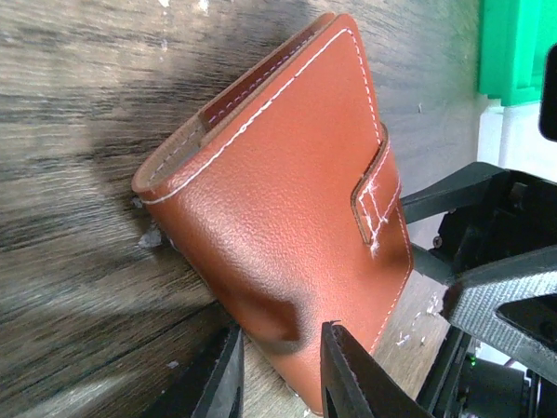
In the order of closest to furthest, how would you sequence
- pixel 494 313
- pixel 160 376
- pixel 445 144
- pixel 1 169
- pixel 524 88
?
pixel 1 169 → pixel 160 376 → pixel 494 313 → pixel 445 144 → pixel 524 88

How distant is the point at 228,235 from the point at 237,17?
5.5 centimetres

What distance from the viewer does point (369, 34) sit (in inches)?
5.94

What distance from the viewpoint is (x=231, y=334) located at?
3.35 inches

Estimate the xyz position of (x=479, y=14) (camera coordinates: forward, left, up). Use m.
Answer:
(0.341, -0.189, 0.183)

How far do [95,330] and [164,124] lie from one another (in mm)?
42

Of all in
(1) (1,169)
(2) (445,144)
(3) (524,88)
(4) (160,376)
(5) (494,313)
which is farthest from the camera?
(3) (524,88)

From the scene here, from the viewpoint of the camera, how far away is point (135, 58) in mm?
68

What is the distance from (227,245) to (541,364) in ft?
0.382

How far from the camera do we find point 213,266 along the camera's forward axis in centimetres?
7.4

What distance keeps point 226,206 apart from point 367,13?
12.0cm

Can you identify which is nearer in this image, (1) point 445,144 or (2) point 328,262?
(2) point 328,262

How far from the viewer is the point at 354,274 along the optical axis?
11.1 cm

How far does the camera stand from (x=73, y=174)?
0.202 ft

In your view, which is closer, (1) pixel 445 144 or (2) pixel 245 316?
(2) pixel 245 316

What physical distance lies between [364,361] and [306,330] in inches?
1.17

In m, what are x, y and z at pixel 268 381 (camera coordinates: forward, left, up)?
(0.115, 0.003, -0.055)

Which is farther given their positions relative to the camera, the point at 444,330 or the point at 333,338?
the point at 444,330

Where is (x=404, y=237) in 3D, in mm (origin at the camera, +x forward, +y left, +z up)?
(138, -48, -11)

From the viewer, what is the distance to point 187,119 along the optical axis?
0.261 feet

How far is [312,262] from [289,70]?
0.047 metres

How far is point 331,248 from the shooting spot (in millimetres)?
99

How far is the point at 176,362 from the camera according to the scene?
83mm
